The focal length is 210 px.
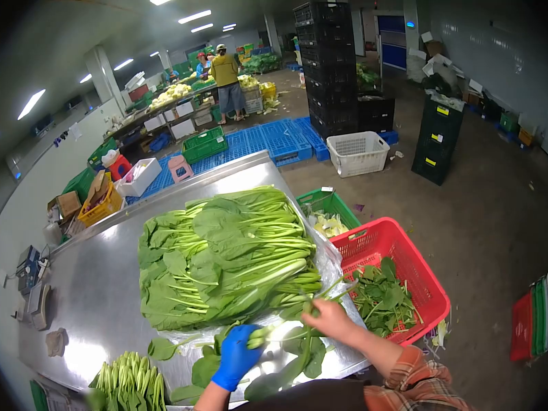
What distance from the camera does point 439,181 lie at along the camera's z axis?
183.4 cm

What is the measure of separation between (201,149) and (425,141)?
8.585 feet

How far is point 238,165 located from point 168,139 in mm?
3665

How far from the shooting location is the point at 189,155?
2.567 m

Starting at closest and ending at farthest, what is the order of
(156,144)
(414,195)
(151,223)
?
(151,223) < (414,195) < (156,144)

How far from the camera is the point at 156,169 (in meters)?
2.567

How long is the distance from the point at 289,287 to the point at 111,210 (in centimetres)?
225.6

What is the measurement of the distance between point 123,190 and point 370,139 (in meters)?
3.208

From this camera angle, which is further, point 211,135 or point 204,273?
point 211,135

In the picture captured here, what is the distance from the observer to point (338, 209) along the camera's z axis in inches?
62.36

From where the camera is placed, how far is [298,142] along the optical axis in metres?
2.516

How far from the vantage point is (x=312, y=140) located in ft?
8.238

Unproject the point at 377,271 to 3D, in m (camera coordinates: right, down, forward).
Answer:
(0.586, 0.373, 1.046)

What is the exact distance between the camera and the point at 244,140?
2.742 meters

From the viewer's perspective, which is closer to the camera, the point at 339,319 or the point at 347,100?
the point at 339,319

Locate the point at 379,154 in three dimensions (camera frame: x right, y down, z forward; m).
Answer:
(1.075, -0.526, 1.924)

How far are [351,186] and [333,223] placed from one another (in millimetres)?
660

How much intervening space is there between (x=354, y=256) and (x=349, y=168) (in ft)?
3.684

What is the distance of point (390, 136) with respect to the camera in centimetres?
228.0

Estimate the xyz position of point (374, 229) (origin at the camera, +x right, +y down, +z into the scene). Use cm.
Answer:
(52.4, 12.6, 100.4)

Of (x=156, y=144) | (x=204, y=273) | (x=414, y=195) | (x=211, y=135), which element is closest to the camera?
(x=204, y=273)

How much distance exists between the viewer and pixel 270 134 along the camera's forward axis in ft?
9.055

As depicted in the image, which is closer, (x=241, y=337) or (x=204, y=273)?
(x=241, y=337)
